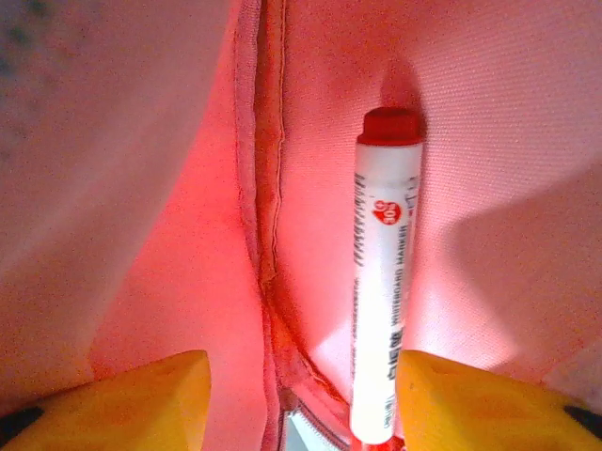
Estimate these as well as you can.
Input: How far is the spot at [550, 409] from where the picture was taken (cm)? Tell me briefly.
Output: It's roughly 6.3 centimeters from the lens.
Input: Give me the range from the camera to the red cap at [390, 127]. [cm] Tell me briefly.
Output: Close to 8.3 centimeters.
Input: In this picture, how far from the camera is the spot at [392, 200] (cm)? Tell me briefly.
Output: It's about 8.9 centimeters away.
